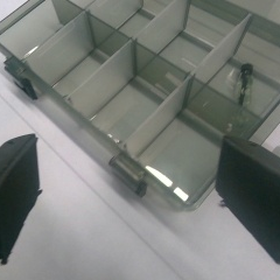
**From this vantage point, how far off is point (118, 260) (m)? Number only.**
0.159

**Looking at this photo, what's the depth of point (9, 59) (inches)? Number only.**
6.9

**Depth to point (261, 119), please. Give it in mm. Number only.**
148

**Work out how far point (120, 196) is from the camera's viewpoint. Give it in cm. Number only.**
17.5

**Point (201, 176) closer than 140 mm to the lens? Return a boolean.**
False

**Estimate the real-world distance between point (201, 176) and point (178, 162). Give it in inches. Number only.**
0.7

